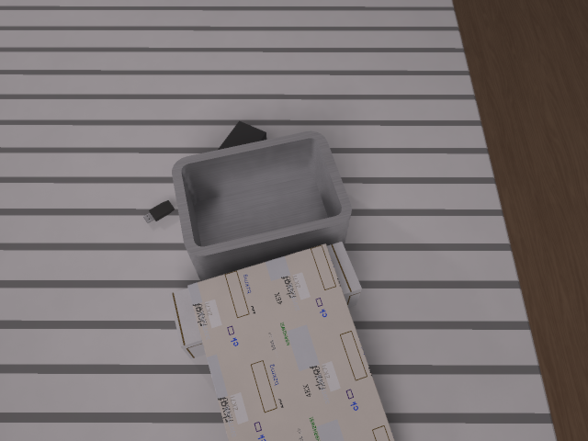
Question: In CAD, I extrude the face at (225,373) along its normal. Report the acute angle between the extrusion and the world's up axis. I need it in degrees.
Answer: 13

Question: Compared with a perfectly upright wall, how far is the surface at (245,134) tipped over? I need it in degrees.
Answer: 90

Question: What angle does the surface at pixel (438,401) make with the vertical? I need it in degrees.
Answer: 90

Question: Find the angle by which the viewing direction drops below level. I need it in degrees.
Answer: 61

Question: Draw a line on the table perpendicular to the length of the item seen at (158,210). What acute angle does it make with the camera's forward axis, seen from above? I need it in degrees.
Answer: 36

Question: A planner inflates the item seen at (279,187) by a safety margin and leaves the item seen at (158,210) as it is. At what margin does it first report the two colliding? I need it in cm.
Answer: 1

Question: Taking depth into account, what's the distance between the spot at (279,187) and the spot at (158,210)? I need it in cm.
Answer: 11

